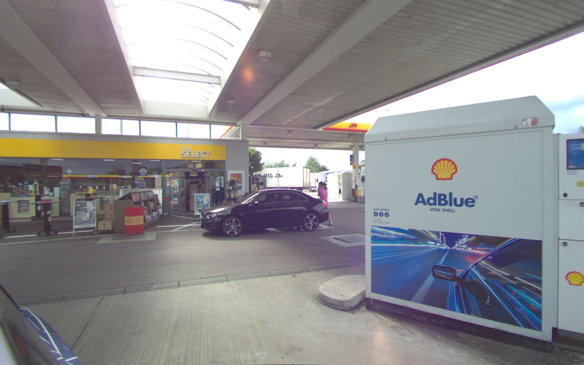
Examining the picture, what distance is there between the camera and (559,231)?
2588 mm

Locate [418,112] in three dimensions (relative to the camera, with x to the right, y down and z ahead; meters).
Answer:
(1.46, -0.74, 3.38)

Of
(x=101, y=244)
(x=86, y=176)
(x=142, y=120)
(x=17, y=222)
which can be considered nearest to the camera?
(x=101, y=244)

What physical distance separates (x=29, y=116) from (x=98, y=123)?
283 cm

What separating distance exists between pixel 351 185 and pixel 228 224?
64.3ft

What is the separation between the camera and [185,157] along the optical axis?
52.8 feet

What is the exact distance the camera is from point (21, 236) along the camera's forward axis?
33.5 ft

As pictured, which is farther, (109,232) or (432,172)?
(109,232)

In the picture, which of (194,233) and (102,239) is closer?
(102,239)

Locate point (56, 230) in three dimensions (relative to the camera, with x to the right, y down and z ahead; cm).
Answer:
(-801, 165, 1051)

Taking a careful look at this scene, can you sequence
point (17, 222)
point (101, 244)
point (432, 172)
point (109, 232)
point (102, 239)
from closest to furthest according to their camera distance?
point (432, 172) < point (101, 244) < point (102, 239) < point (109, 232) < point (17, 222)

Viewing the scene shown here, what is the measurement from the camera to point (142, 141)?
1546 centimetres

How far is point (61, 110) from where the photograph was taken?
14.0 m

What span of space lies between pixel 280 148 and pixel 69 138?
57.2 feet

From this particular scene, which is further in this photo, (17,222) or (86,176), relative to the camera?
(86,176)

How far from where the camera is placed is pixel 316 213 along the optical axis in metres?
10.7

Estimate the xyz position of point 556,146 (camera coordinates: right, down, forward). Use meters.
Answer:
(2.32, -0.29, 2.62)

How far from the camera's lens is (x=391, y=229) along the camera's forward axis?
10689 millimetres

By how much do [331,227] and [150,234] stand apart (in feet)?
21.1

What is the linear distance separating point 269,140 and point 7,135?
48.4ft

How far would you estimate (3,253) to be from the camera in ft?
24.9

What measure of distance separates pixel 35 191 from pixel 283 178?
108ft

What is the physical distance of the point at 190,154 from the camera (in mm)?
16212
